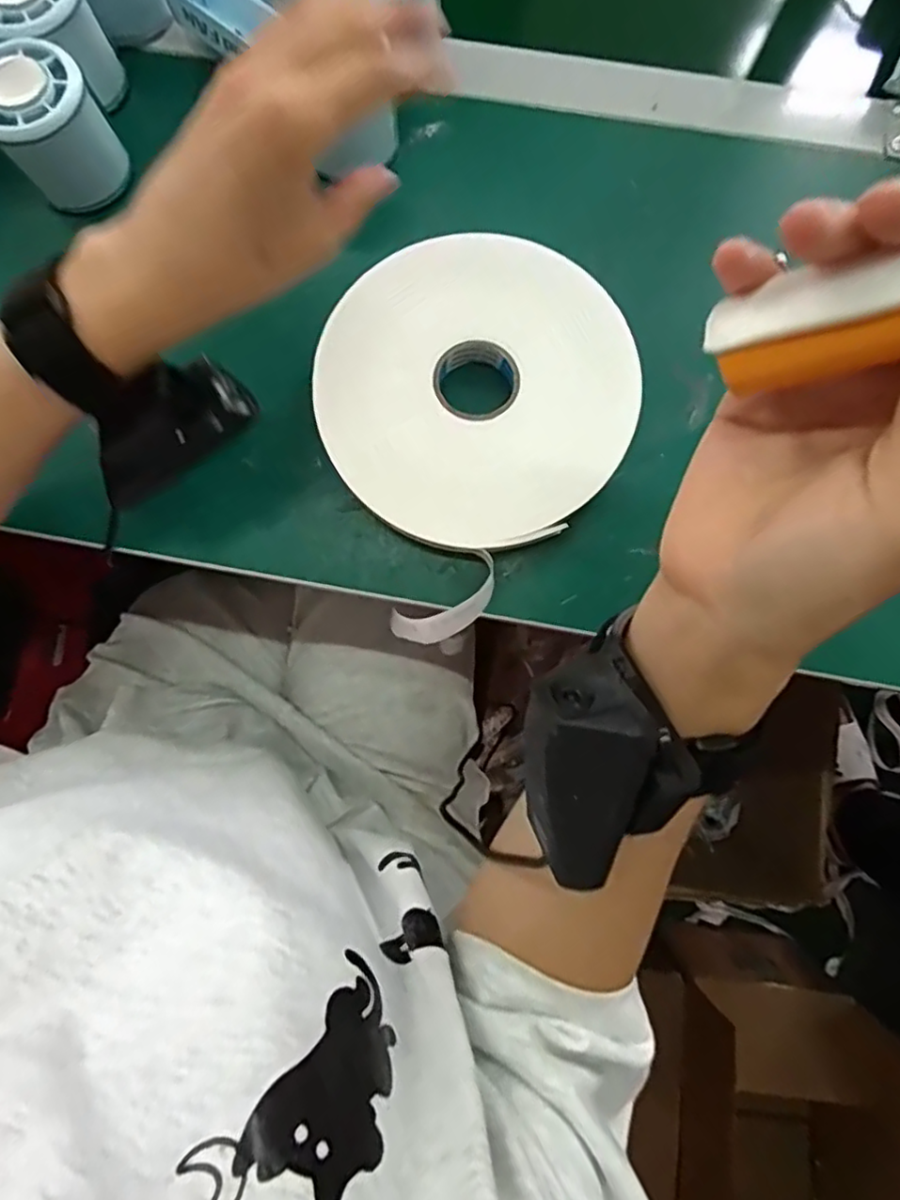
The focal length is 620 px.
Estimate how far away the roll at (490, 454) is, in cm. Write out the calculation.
Edges: (454, 233), (454, 636)
Physical span ≈ 20.2 cm
Span in the image = 636 - 233 = 403 px
Distance = focal length · physical span / span in the image = 620 · 20.2 / 403 = 31.1 cm
